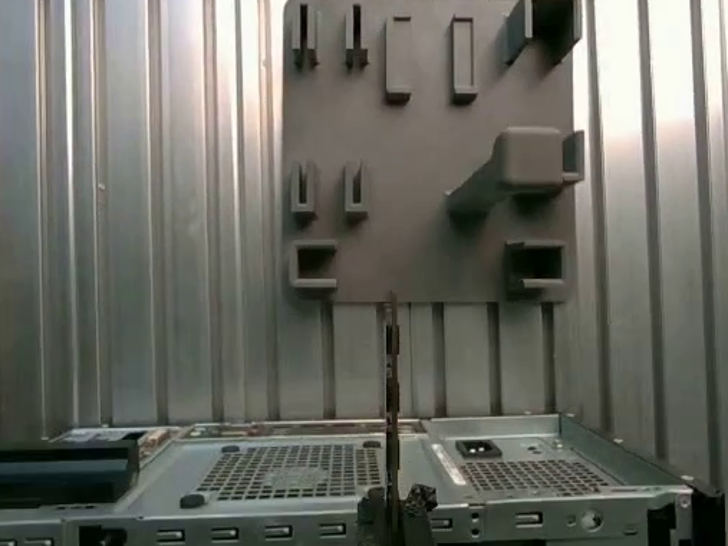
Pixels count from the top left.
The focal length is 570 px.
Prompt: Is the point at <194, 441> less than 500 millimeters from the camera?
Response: yes

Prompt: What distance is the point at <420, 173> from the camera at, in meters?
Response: 0.402 meters

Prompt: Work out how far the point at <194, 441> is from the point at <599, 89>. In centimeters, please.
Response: 36.9 centimeters

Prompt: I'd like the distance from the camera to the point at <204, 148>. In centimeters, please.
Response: 40.5 centimeters

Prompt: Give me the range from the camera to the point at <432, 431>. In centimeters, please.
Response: 36.7 centimeters

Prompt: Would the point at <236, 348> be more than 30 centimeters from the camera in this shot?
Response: yes

